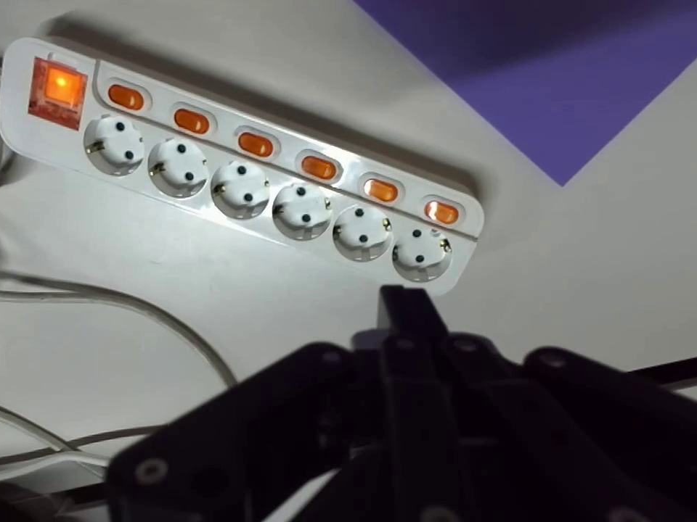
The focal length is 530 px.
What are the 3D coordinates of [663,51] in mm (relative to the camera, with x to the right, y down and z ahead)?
(194, -130, 347)

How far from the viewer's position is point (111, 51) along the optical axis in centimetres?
34.1

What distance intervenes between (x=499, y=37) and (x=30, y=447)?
51.2cm

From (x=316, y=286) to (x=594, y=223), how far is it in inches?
8.04

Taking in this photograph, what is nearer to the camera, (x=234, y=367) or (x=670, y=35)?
(x=670, y=35)

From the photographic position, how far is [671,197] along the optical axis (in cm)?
38.5

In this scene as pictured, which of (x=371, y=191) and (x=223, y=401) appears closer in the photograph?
(x=223, y=401)

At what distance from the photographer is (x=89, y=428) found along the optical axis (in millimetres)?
461

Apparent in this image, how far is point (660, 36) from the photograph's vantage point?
343 millimetres

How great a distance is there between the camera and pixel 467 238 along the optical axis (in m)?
0.354

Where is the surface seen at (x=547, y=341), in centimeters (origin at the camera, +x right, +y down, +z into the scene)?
(15.5, 6.3, 42.9)

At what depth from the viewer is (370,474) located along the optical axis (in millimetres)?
88

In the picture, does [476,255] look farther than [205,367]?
No

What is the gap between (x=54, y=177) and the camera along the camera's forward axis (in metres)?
0.371

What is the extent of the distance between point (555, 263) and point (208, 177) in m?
0.255

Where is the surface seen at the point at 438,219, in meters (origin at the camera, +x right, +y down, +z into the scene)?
(0.058, -0.027, 0.352)

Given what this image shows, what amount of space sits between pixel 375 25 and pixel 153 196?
0.179 metres

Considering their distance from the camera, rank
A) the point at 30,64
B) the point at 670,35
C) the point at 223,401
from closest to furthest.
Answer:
the point at 223,401, the point at 30,64, the point at 670,35

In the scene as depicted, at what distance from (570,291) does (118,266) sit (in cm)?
34.3

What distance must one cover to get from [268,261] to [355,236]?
0.073m

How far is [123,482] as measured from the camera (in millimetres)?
79

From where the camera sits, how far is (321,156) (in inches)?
13.15

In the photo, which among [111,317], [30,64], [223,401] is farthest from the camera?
[111,317]
